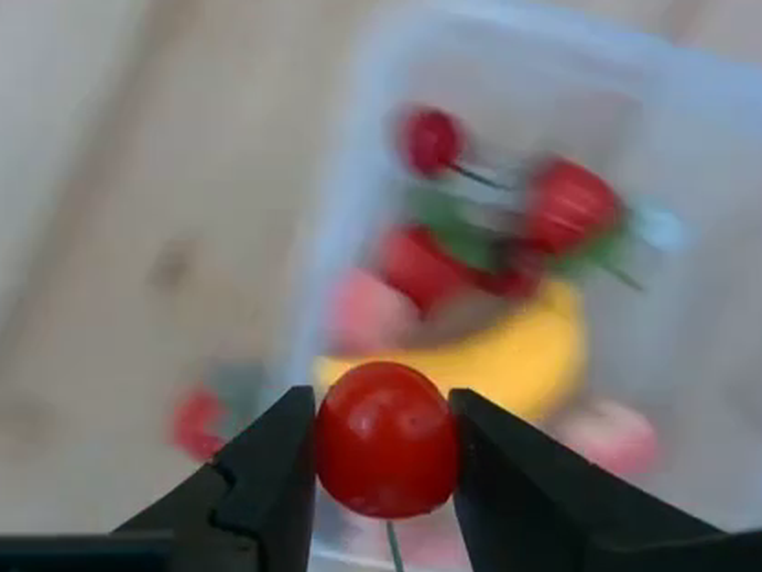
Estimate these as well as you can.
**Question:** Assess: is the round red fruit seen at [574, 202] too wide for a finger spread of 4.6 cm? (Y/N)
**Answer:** N

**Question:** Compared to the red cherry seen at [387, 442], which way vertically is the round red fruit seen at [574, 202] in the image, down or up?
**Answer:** Up

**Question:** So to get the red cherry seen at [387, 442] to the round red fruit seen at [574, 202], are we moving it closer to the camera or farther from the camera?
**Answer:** Farther

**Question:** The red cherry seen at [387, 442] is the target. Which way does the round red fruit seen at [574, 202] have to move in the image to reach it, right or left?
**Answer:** Left

